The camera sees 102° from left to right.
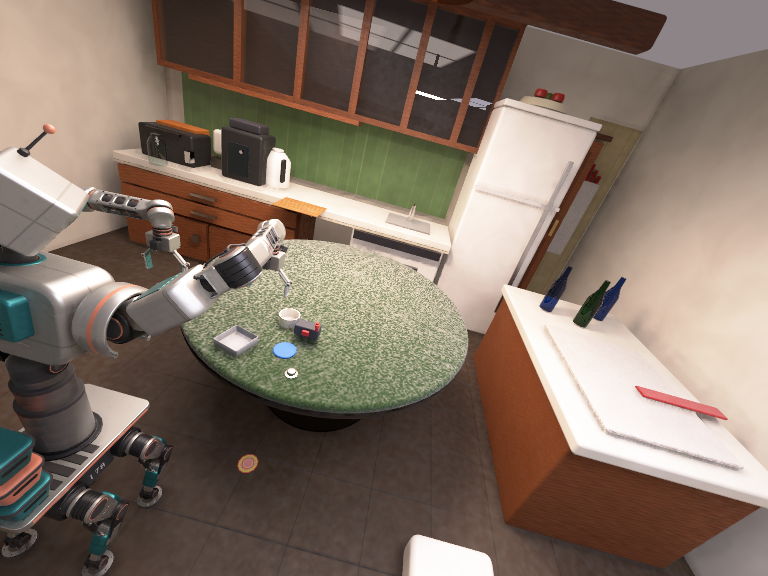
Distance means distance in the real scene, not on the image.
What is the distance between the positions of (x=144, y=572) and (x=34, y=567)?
39.3 centimetres

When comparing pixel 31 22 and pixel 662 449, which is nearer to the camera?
pixel 662 449

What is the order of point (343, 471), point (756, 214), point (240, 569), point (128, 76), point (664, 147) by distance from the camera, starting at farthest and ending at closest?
point (128, 76) → point (664, 147) → point (756, 214) → point (343, 471) → point (240, 569)

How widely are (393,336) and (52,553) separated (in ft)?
5.477

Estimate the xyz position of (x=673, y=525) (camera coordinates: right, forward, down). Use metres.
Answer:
(1.462, 1.561, 1.199)

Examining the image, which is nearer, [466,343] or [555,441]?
[555,441]

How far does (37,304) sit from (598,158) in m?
4.351

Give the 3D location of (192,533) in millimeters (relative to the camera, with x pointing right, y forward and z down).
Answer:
(-867, 1400, 1112)

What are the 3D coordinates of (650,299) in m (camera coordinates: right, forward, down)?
(2.215, 2.569, 0.096)

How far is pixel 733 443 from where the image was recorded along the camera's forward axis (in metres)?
1.568

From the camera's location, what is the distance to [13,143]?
2407mm

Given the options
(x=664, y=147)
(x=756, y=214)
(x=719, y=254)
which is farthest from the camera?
(x=664, y=147)

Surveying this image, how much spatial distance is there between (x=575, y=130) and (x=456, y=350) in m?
2.062

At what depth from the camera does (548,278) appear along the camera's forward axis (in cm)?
404.5

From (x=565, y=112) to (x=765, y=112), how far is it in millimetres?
1206

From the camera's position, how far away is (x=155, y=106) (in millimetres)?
3540

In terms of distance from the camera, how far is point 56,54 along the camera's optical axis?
251.7 centimetres

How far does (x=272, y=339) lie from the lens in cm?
147.1

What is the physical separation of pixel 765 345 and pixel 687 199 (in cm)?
130.9

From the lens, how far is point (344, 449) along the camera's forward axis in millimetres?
1912

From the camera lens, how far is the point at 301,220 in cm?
304.2

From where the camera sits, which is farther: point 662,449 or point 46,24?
point 46,24

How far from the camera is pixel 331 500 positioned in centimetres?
165.1
